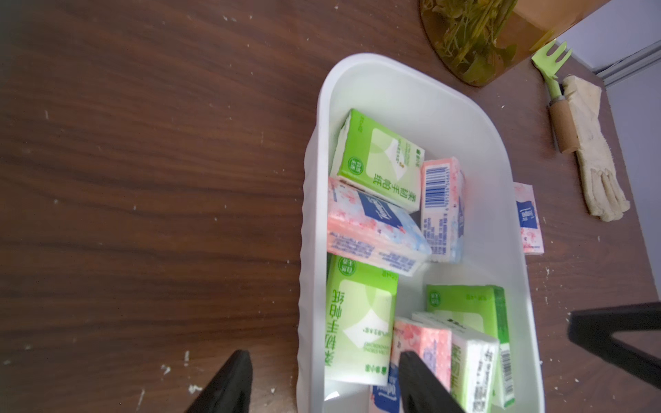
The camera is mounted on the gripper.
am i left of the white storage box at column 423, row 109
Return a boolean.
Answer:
True
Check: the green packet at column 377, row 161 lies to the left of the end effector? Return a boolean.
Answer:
False
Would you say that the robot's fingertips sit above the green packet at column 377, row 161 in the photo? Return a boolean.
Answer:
False.
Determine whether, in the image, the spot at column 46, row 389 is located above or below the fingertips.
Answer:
The spot at column 46, row 389 appears below the fingertips in the image.
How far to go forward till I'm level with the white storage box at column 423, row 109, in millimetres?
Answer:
Estimated 133 millimetres.
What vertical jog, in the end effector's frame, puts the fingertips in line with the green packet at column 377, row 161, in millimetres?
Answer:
For the arm to point straight at the green packet at column 377, row 161, its up/down shift in gripper coordinates is 48 millimetres up.
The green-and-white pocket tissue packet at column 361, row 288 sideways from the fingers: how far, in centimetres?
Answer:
About 2.0 centimetres right.
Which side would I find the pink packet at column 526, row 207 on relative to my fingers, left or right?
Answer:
From what I can see, right.
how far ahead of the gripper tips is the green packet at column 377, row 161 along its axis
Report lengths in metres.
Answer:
It's 0.114 metres.
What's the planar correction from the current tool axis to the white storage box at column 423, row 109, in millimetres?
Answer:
The gripper should go 71 millimetres right and 81 millimetres up.
